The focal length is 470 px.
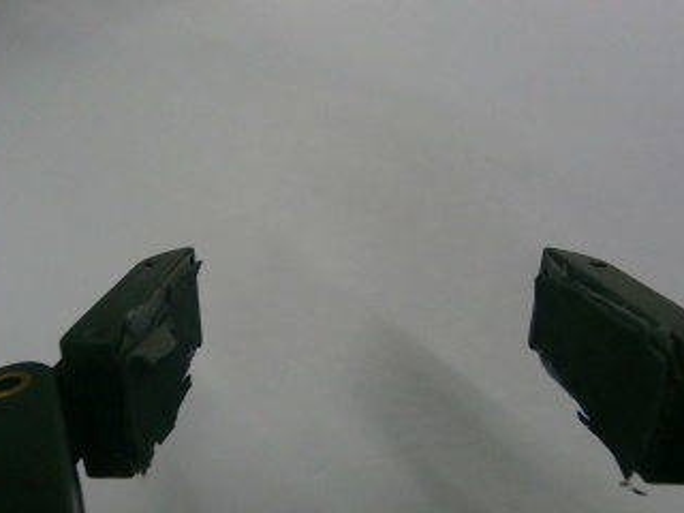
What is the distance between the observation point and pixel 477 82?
201mm

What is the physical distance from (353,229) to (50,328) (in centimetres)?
11.2

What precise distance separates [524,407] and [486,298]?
35 mm

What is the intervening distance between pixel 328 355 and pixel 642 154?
0.138 m

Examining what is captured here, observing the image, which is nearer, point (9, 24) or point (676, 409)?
point (676, 409)

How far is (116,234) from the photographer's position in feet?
0.573

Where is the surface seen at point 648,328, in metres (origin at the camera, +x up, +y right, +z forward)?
(-0.010, 0.044, 0.068)

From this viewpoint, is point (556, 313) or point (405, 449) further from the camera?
point (405, 449)

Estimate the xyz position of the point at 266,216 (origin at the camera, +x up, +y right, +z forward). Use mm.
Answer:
(15, -29, 174)

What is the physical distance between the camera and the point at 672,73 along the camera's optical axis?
19.6cm

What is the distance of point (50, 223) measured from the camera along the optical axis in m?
0.179

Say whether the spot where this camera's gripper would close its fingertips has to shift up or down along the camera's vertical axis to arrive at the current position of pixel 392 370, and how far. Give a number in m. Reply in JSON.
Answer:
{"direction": "down", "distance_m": 0.029}

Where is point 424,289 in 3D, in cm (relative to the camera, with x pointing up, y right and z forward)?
(-1.1, 2.7, 15.6)

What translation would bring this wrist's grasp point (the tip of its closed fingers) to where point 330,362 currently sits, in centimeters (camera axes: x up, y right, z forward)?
(-2.7, -0.8, 3.3)

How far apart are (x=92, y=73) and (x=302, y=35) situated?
0.104m

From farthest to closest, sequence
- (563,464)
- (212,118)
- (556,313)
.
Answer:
(212,118) > (563,464) > (556,313)

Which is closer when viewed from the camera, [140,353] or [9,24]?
[140,353]

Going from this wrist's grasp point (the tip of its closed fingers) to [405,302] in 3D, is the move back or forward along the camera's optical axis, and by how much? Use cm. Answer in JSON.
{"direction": "forward", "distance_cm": 4.2}

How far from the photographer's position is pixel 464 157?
18.2 cm

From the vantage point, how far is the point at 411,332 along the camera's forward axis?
0.149 meters

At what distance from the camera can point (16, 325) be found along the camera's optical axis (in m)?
0.158

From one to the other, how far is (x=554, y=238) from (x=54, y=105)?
22.3 centimetres

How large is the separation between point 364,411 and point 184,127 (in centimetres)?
14.1

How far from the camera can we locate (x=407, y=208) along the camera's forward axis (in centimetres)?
17.2

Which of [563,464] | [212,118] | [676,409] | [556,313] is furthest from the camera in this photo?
[212,118]

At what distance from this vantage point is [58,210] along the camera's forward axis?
18.2cm

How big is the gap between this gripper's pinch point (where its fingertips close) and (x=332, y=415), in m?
0.049
